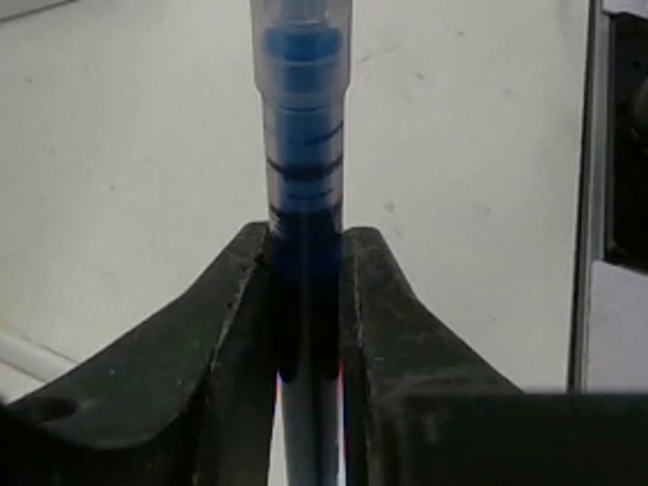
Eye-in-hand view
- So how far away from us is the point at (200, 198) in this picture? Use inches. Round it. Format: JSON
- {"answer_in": 18}
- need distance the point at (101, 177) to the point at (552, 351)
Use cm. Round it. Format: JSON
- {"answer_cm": 25}
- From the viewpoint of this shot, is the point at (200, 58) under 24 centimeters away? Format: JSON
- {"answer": false}
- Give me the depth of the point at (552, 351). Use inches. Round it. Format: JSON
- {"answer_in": 18}
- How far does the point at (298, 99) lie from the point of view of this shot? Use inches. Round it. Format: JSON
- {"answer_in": 4}
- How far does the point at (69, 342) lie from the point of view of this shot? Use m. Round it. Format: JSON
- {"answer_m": 0.42}
